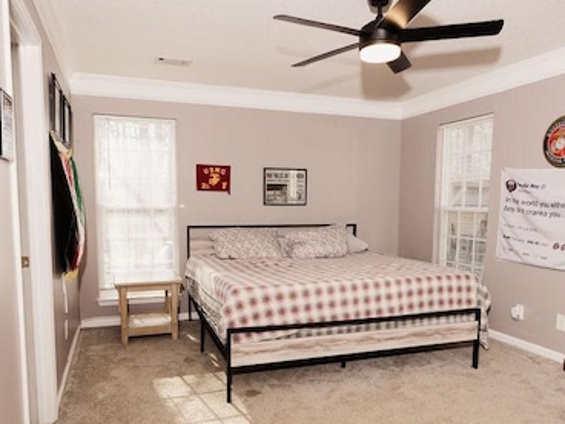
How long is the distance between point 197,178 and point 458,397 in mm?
3251

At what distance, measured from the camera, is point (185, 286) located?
15.7ft

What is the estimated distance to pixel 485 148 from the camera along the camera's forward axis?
14.9 ft

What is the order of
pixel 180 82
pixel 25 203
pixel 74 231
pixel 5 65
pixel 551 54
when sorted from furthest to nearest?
pixel 180 82 > pixel 551 54 > pixel 74 231 > pixel 25 203 > pixel 5 65

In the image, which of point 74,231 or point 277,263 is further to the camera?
point 277,263

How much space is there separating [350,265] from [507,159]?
1.69 metres

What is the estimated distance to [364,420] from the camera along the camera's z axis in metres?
2.63

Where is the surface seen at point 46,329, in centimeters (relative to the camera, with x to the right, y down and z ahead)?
(-135, 68, 261)

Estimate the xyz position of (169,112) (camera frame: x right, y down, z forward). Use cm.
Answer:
(-116, -100, 485)

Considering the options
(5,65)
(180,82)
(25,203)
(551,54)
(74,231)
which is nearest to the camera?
(5,65)

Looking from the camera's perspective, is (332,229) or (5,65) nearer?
(5,65)

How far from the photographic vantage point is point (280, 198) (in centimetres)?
524

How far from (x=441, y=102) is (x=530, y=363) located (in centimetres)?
279

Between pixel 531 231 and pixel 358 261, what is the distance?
149cm

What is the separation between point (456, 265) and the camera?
491 cm

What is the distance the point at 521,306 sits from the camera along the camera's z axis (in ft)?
13.1

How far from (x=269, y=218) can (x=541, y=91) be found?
9.31 ft

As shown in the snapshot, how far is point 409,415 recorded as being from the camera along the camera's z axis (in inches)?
106

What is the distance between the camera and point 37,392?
2543mm

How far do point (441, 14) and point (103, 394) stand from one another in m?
3.32

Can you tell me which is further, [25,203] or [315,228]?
[315,228]

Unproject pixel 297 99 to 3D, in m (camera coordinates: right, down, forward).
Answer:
(0.16, -1.24, 5.25)

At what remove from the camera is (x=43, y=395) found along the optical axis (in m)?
2.55
